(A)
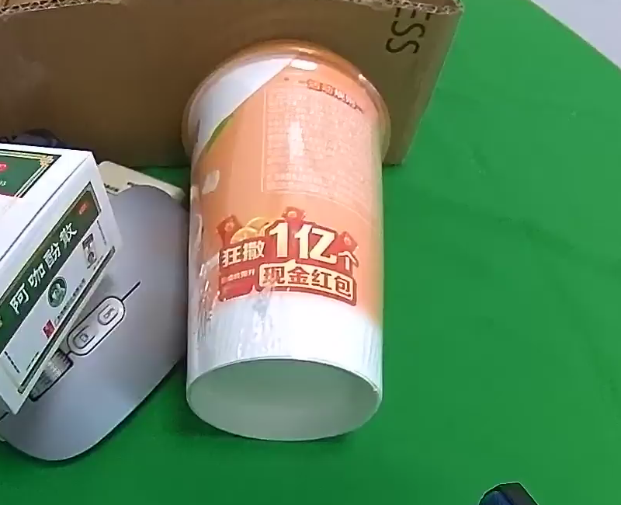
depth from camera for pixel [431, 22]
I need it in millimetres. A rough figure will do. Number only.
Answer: 174
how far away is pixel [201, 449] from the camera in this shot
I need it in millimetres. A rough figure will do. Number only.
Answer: 137
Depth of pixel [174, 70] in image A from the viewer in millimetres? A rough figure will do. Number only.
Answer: 173
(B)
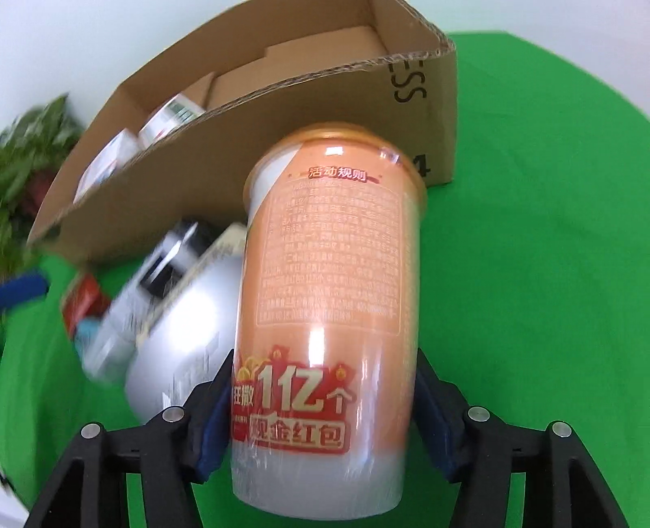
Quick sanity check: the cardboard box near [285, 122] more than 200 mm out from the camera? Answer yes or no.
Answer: No
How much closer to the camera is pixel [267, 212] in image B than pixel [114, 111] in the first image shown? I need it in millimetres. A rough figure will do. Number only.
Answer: 101
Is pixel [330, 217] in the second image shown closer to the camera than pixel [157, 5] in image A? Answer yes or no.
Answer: Yes
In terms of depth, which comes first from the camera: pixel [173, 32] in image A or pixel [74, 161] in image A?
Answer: pixel [74, 161] in image A
